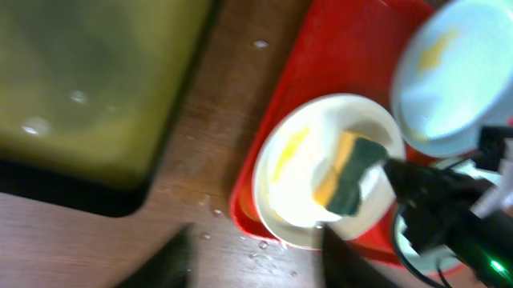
As seen in the frame, should the sponge be carried up or down to reach the red tray at (357, 32)?
Answer: up
Which lateral direction increases the gripper's distance from the red tray at (357, 32)?
Answer: left
Which lateral direction should the end effector move to line up with the sponge?
Answer: right
